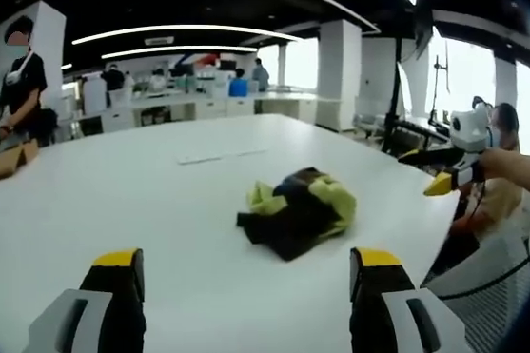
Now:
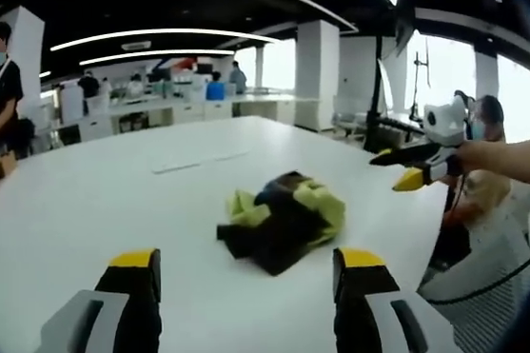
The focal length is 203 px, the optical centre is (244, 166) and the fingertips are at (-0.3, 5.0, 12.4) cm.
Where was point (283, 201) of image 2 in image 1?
[300, 194]
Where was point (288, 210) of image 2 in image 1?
[305, 205]
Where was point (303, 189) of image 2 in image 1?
[318, 183]
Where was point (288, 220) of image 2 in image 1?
[305, 213]
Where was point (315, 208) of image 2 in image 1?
[328, 202]
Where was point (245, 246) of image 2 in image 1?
[263, 235]
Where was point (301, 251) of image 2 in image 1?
[313, 241]
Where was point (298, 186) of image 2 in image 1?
[314, 181]
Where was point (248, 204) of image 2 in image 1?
[267, 195]
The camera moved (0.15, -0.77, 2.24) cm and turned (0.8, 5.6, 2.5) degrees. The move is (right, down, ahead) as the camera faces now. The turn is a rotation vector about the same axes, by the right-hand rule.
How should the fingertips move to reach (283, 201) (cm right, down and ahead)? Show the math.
Same point in image 1: (300, 194)
Lens distortion: small
With the camera's turn undone = (300, 194) rotated by (-0.8, -5.6, -2.5) degrees = (280, 194)
Shift in y = 194 - 201 = -7 px, too small to triangulate
Depth by eye ≈ 29.4 cm
Right of the camera ≈ 5.8 cm
Down from the camera ≈ 5.2 cm
Offset = (right, down, depth) - fingertips = (5.8, 5.2, 29.4) - (-0.3, 5.0, 12.4) = (6.1, 0.2, 17.0) cm
Is that point where the fingertips would close? no
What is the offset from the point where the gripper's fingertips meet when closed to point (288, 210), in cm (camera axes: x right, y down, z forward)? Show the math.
Same point in image 1: (305, 205)
Lens distortion: small
With the camera's turn undone = (305, 205) rotated by (-0.8, -5.6, -2.5) degrees = (286, 205)
Shift in y = 205 - 210 = -5 px, too small to triangulate
Depth by eye ≈ 28.9 cm
Right of the camera ≈ 6.5 cm
Down from the camera ≈ 6.5 cm
Offset = (right, down, depth) - fingertips = (6.5, 6.5, 28.9) - (-0.3, 5.0, 12.4) = (6.8, 1.5, 16.5) cm
Is that point where the fingertips would close? no
